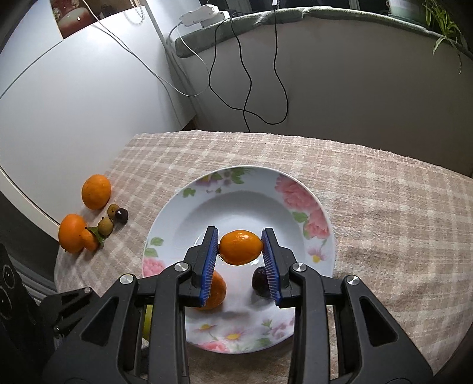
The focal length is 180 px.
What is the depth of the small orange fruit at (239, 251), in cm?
12.2
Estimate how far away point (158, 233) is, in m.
0.177
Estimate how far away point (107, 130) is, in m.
0.388
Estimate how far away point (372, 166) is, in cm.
18.1
